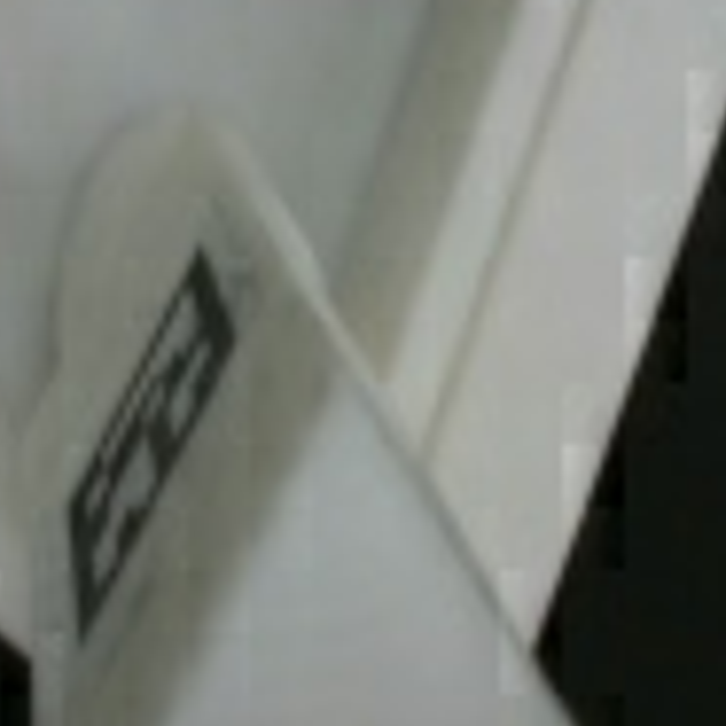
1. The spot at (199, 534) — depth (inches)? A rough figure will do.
4 inches
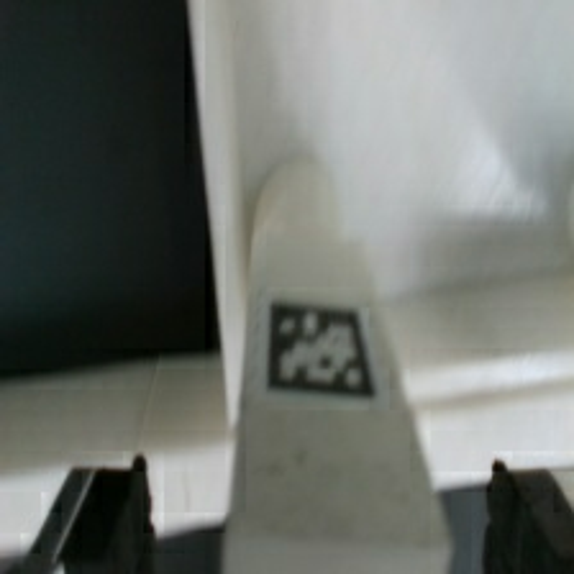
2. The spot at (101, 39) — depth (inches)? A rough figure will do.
5 inches
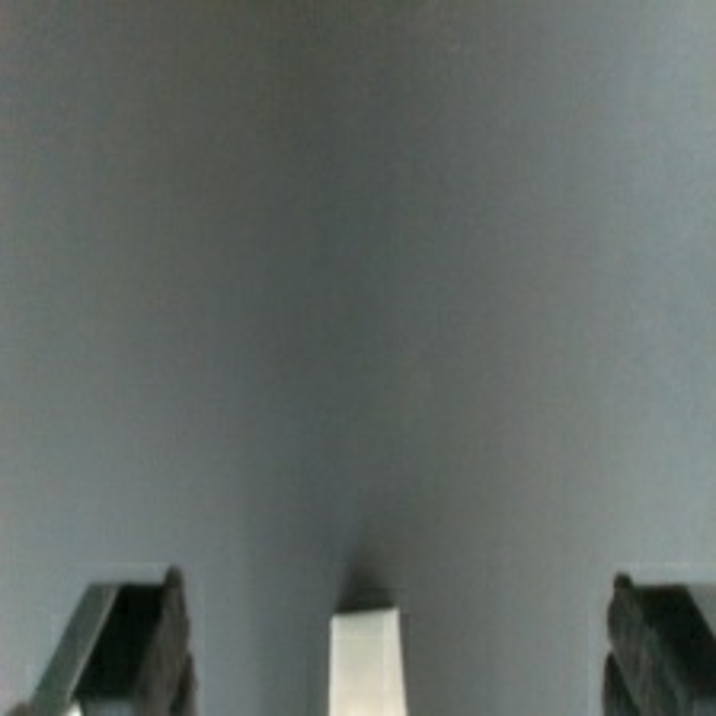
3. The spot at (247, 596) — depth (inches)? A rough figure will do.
6 inches
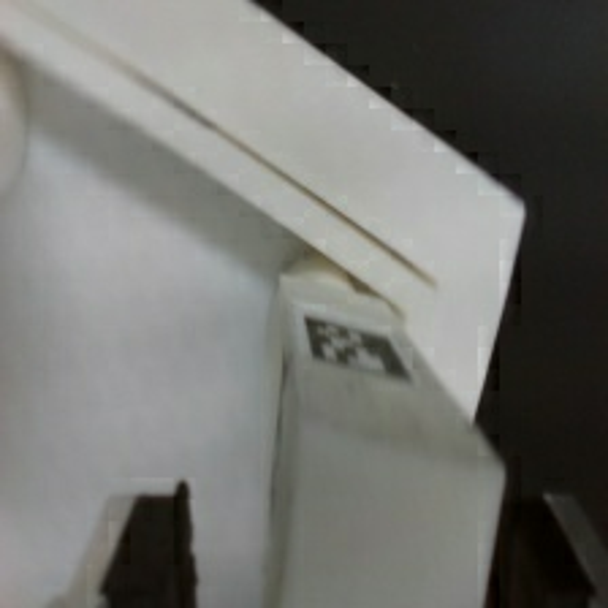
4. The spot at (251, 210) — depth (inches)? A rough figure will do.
6 inches
